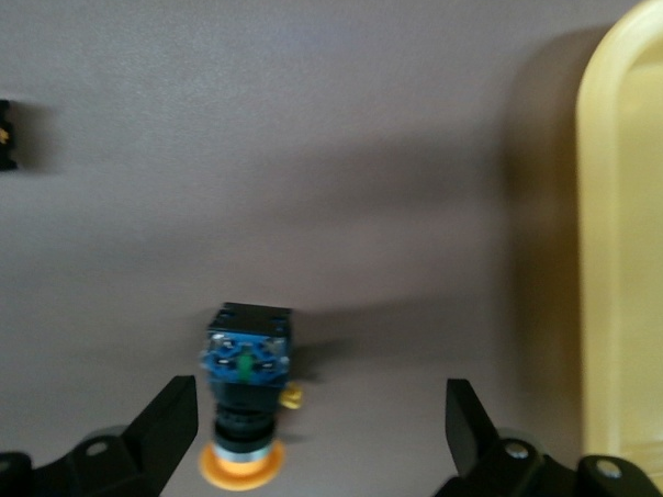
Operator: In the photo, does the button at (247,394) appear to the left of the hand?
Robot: yep
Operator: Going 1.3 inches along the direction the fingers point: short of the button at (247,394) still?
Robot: nope
